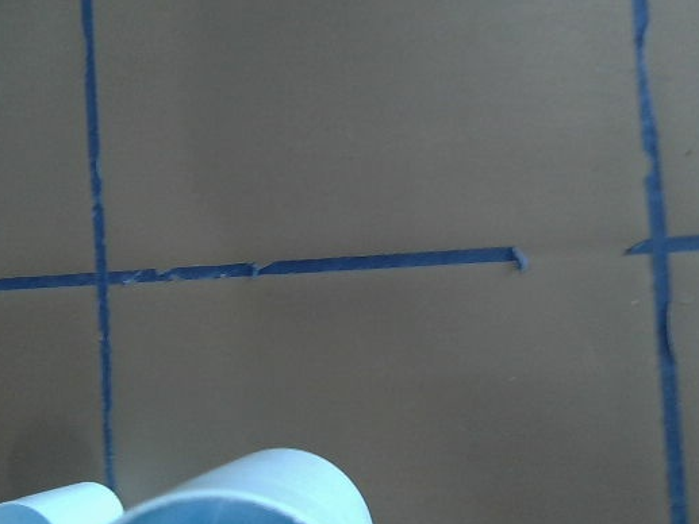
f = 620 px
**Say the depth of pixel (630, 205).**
16.2in.

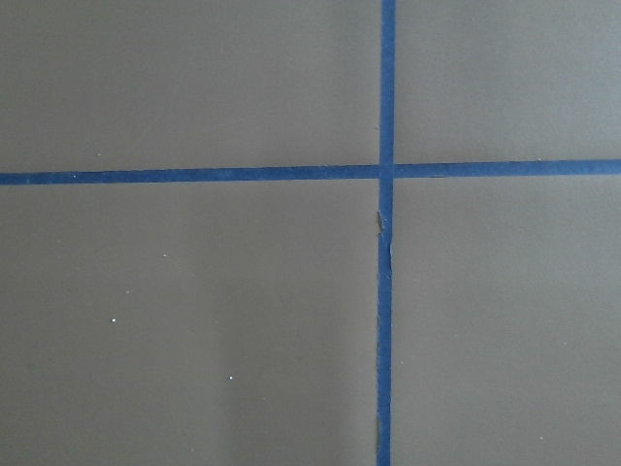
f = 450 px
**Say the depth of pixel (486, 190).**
12.4in.

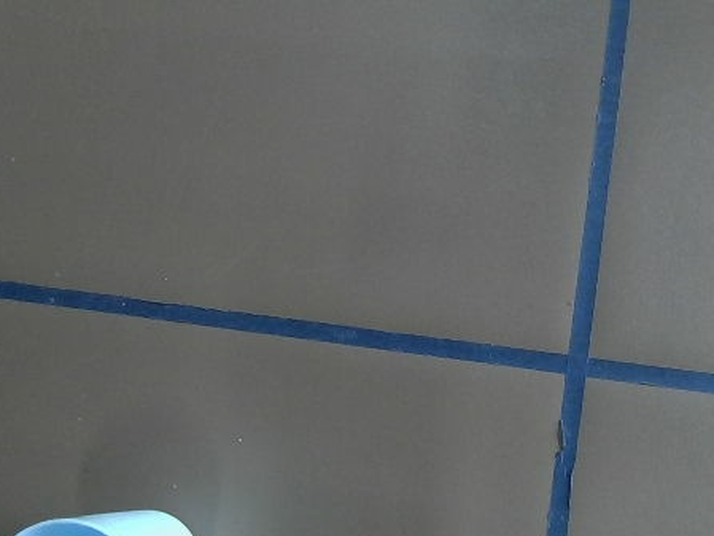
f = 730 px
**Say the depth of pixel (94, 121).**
17.1in.

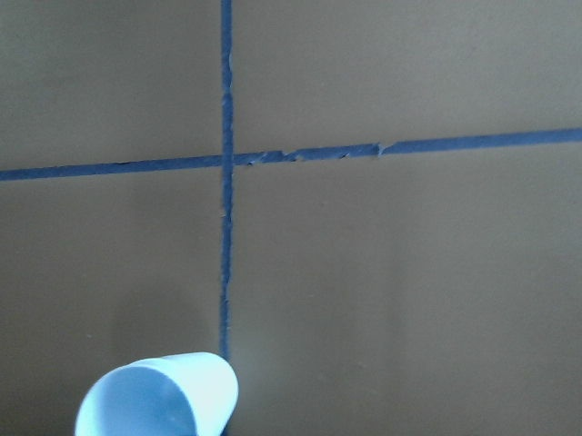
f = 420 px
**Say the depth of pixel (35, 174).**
15.2in.

